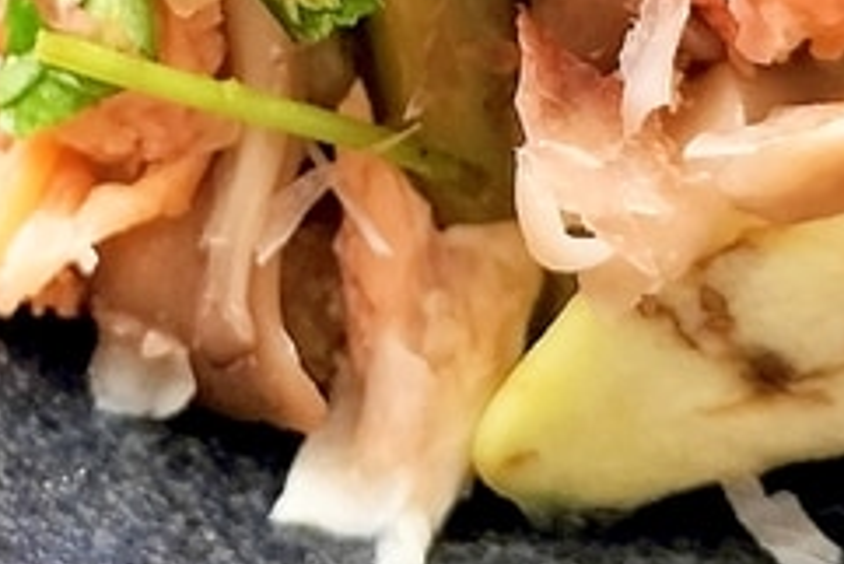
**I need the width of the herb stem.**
2 mm

